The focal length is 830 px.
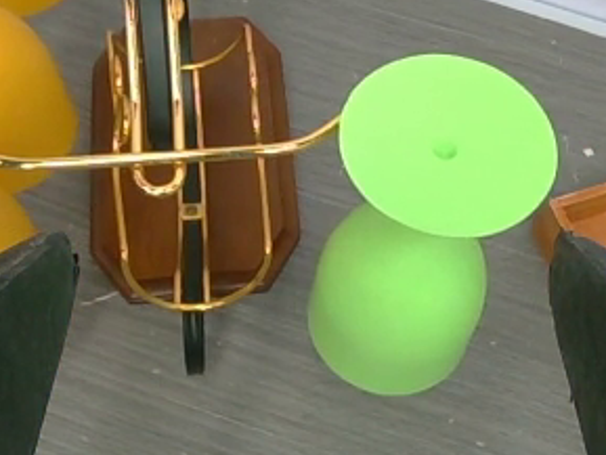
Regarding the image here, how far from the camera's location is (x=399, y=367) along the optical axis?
13.80 inches

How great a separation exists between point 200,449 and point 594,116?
0.36 m

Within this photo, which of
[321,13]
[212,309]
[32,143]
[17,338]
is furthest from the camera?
[321,13]

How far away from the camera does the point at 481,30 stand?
63.0cm

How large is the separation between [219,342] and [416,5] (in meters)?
0.30

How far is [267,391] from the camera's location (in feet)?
1.72

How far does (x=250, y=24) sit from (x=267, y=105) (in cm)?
7.0

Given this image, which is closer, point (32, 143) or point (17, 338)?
point (17, 338)

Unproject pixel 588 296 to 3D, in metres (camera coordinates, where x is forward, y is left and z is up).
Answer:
(0.129, -0.045, -0.011)

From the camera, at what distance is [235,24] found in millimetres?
615

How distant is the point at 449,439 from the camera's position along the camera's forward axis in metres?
0.51

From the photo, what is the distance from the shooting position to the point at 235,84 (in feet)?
1.96

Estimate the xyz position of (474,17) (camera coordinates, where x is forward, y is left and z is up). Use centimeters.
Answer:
(63.4, -13.5, 16.5)

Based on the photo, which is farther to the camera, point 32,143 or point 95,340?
point 95,340

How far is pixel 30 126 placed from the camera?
1.329 ft

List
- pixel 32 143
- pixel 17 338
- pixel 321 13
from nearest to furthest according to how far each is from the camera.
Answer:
pixel 17 338 → pixel 32 143 → pixel 321 13

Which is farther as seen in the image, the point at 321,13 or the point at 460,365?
the point at 321,13

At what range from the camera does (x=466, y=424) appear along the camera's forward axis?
1.697 feet

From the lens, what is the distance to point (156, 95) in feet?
0.93

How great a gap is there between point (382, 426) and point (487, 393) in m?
0.07

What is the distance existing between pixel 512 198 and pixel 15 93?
24.5cm

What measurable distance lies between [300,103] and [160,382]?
0.721 ft

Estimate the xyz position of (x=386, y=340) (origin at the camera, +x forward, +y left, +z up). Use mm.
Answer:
(335, -34, -45)
